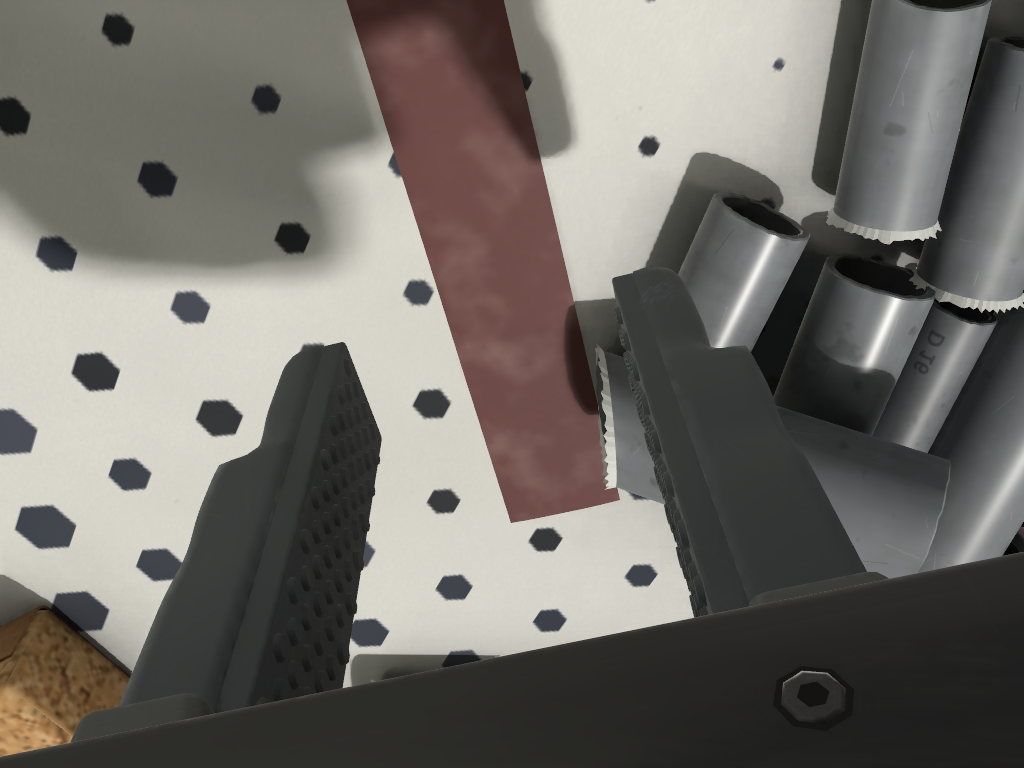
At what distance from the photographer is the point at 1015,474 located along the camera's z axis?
0.199m

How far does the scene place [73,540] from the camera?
23.3 cm

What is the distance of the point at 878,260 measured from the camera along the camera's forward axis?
0.655ft

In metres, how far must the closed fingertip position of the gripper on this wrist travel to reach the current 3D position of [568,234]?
0.053

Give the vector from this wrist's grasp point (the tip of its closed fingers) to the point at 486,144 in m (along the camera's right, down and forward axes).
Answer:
(-0.002, -0.044, 0.032)

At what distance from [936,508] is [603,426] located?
7.2 centimetres

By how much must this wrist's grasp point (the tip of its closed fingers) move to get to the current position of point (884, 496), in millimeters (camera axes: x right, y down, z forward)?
(72, 25, 20)

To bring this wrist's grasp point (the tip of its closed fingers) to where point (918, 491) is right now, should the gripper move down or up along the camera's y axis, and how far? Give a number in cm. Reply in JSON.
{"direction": "down", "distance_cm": 2.4}

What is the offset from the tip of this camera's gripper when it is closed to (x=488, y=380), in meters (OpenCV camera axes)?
(-0.002, 0.003, 0.060)

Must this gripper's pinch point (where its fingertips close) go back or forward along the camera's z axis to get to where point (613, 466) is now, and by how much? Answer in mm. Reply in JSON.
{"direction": "forward", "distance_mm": 37}

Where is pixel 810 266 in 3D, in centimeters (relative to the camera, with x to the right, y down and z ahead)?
(6.5, -2.5, 20.1)

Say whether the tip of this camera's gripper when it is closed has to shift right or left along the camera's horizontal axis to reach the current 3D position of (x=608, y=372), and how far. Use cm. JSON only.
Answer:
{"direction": "right", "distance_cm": 2.3}

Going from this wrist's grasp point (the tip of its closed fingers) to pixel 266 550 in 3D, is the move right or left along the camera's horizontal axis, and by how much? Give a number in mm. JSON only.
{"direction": "left", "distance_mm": 25}

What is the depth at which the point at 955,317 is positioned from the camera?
19.2cm

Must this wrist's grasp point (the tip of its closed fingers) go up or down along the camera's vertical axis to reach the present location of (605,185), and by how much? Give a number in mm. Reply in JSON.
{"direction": "up", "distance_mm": 37}

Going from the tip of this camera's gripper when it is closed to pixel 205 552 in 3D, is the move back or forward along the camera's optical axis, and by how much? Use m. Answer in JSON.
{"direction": "back", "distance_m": 0.044}

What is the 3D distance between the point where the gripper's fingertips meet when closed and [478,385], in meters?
0.061

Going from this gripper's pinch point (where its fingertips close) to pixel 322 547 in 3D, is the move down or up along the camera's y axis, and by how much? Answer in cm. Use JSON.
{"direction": "down", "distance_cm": 2.4}
